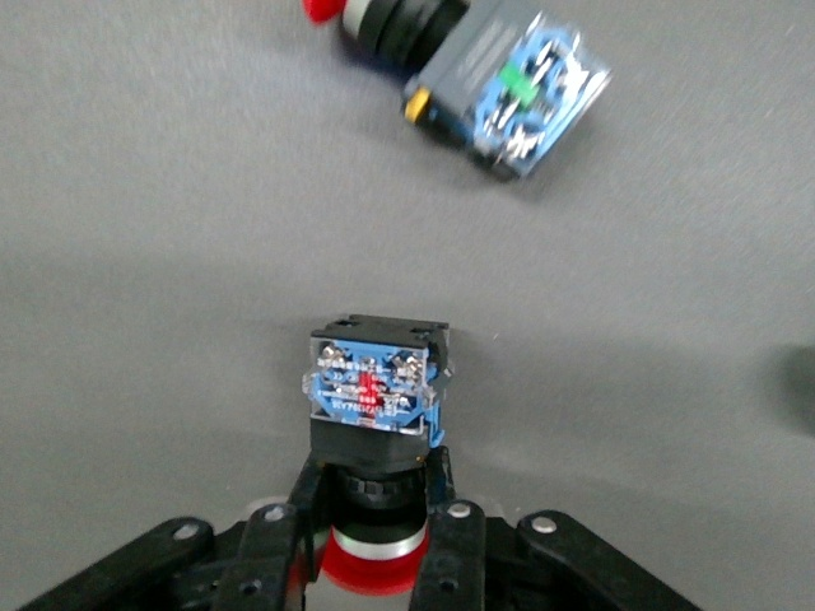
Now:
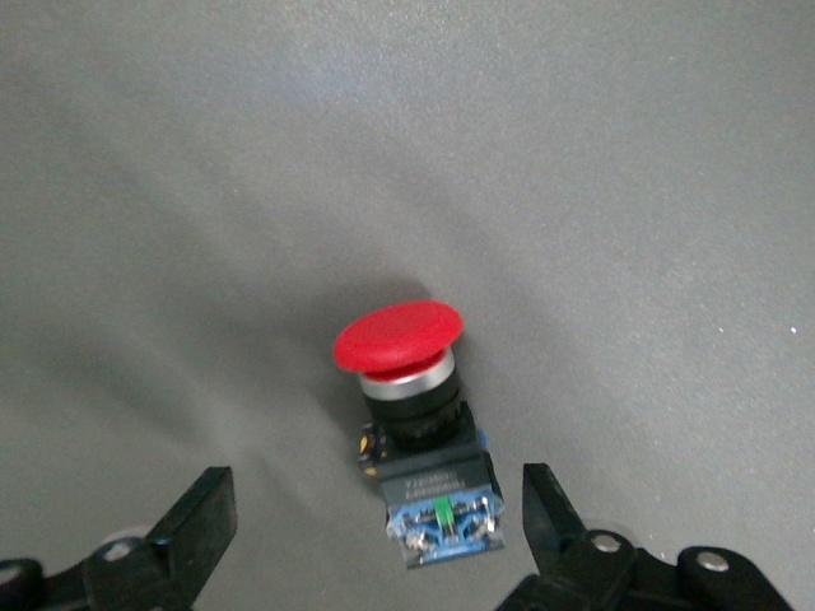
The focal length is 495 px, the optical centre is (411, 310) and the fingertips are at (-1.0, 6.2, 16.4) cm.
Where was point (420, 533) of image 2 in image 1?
[517, 129]
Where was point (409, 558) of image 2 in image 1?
[521, 166]
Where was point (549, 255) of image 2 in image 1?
out of view
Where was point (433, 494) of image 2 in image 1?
[490, 68]
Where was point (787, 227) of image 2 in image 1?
out of view
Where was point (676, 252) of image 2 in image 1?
out of view
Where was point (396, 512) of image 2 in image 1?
[474, 117]
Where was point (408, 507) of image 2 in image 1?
[483, 102]
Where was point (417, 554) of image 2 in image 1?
[527, 155]
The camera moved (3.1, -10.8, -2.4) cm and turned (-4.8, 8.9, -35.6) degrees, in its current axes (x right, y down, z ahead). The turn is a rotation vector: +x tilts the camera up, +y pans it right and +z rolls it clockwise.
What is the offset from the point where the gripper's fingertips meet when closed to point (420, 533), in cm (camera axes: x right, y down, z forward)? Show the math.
Match in image 1: (517, 129)
Lens distortion: small
Corrected for the turn = (517, 129) rotated by (4.8, -8.9, 35.6) degrees = (541, 164)
Disparity in y = 164 − 533 = -369 px
Pixels from centre = 164 − 310 = -146 px
Depth = (focal length × move down − pixels from centre × move ahead) / disparity = (495 × (-10.8) − (-146) × (-2.4)) / (-369) = (-5346 − 350.4) / (-369) = -5696.4 / (-369) = 15.4 cm
Right of the camera = (x − centre x) × depth / focal length = (420 − 411) × 15.4 / 495 = 0.3 cm
Down from the camera = (y − centre y) × depth / focal length = (533 − 310) × 15.4 / 495 = 6.9 cm
Offset = (right, down, depth) − fingertips = (0.3, 6.9, 15.4) − (-1.0, 6.2, 16.4) = (1.3, 0.7, -1.0) cm
Between the fingers? yes
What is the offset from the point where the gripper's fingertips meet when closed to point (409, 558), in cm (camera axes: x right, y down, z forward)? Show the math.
Match in image 1: (521, 166)
Lens distortion: small
Corrected for the turn = (521, 166) rotated by (4.8, -8.9, 35.6) degrees = (523, 196)
Disparity in y = 196 − 558 = -362 px
Pixels from centre = 196 − 310 = -114 px
Depth = (focal length × move down − pixels from centre × move ahead) / disparity = (495 × (-10.8) − (-114) × (-2.4)) / (-362) = (-5346 − 273.6) / (-362) = -5619.6 / (-362) = 15.5 cm
Right of the camera = (x − centre x) × depth / focal length = (409 − 411) × 15.5 / 495 = -0.1 cm
Down from the camera = (y − centre y) × depth / focal length = (558 − 310) × 15.5 / 495 = 7.8 cm
Offset = (right, down, depth) − fingertips = (-0.1, 7.8, 15.5) − (-1.0, 6.2, 16.4) = (0.9, 1.6, -0.9) cm
Between the fingers? maybe
